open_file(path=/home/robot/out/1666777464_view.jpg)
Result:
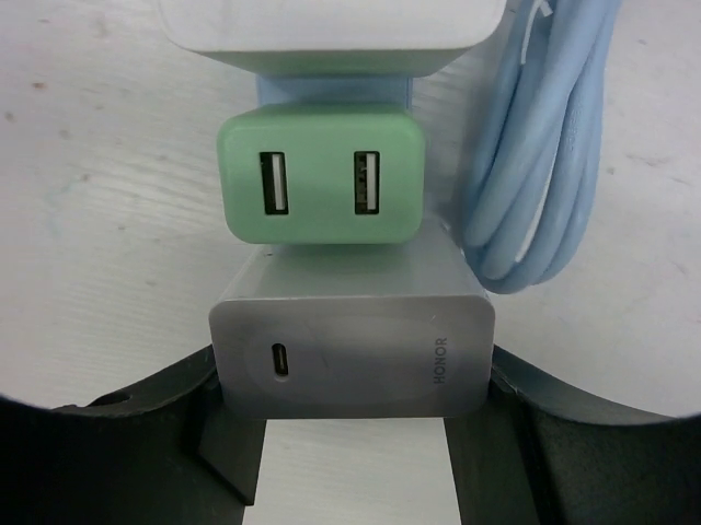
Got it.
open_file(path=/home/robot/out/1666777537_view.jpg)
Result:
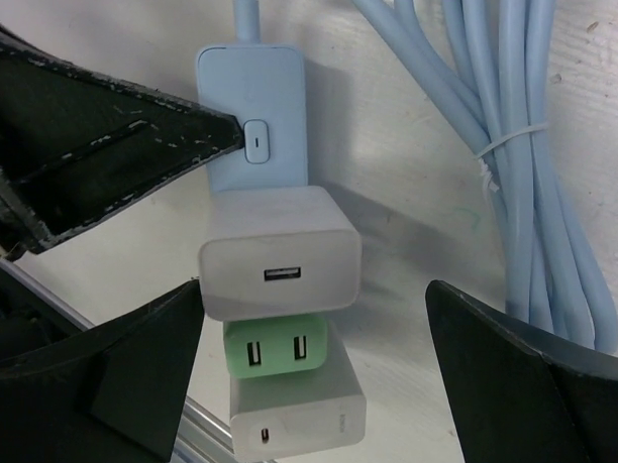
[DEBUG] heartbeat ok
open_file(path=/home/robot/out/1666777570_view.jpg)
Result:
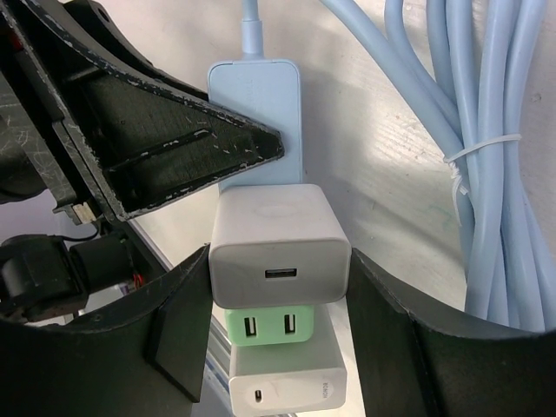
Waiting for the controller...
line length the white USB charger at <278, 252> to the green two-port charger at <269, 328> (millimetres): 41
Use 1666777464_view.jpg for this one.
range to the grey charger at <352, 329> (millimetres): 85
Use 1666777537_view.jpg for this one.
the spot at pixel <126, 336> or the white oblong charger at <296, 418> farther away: white oblong charger at <296, 418>
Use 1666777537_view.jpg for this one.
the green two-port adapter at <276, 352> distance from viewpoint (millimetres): 155
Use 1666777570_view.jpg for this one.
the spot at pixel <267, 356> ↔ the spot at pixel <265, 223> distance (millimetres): 63
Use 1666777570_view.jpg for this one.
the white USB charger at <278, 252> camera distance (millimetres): 127
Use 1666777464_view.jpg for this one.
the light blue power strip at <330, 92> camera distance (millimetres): 106
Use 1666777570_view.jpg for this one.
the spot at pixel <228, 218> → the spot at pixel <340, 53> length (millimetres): 109
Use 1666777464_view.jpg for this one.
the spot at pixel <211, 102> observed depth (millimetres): 145
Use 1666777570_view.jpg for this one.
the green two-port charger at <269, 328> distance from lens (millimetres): 147
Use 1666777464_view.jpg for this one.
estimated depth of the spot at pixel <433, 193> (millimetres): 157
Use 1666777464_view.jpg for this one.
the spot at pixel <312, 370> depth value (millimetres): 89
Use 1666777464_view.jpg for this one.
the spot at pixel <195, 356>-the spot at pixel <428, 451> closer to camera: spot at pixel <195, 356>
